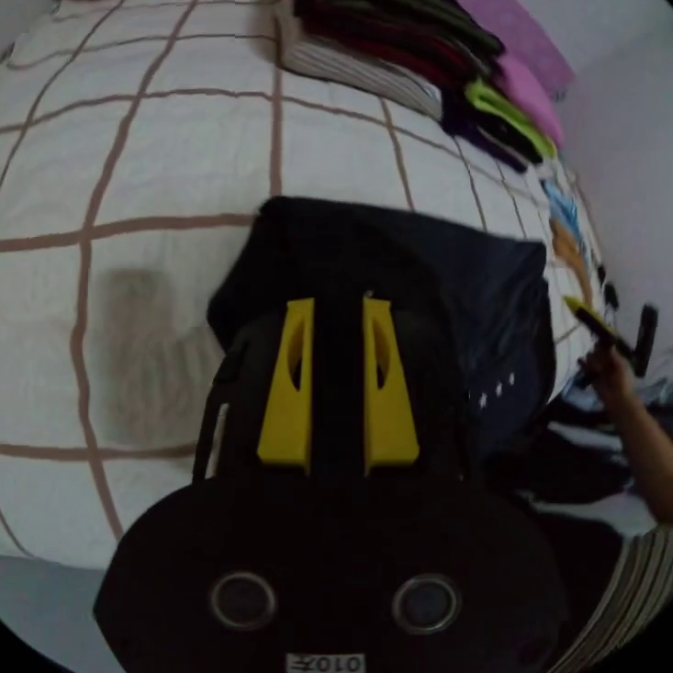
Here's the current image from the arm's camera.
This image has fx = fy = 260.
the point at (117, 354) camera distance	0.17 m
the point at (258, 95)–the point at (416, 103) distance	0.31 m
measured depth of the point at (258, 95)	0.24 m
